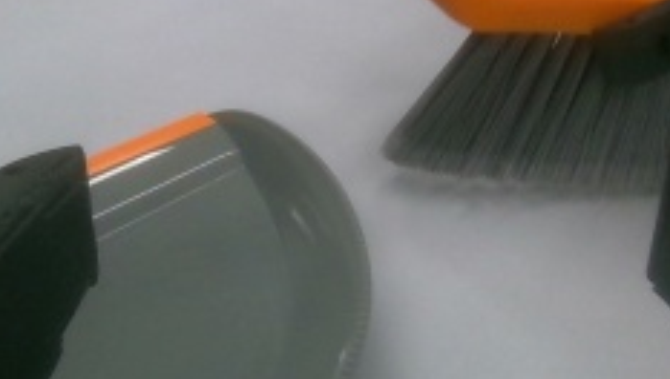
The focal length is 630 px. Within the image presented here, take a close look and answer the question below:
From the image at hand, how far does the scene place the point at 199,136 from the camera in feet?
0.815

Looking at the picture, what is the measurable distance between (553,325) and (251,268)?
0.329 feet

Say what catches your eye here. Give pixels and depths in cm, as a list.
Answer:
- pan [245, 262]: 21.4 cm
- bristles [562, 113]: 22.6 cm

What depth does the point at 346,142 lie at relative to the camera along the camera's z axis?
0.873 ft

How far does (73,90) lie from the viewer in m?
0.276

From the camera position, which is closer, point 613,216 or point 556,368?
point 556,368

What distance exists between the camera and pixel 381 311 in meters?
0.208

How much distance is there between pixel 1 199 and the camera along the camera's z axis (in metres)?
0.070

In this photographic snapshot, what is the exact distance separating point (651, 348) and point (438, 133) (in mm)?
98

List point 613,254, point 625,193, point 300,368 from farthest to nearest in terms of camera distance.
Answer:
point 625,193
point 613,254
point 300,368

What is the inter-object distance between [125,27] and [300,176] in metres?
0.158

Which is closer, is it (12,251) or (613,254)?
(12,251)

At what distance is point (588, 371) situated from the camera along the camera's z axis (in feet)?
0.650

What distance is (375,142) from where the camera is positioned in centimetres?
26.7

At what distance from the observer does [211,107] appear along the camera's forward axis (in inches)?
10.82

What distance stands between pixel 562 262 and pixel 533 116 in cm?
5.3

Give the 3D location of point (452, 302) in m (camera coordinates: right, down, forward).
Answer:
(0.039, 0.037, 0.213)

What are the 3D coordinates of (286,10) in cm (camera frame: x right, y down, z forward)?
(-2.8, -10.1, 34.3)
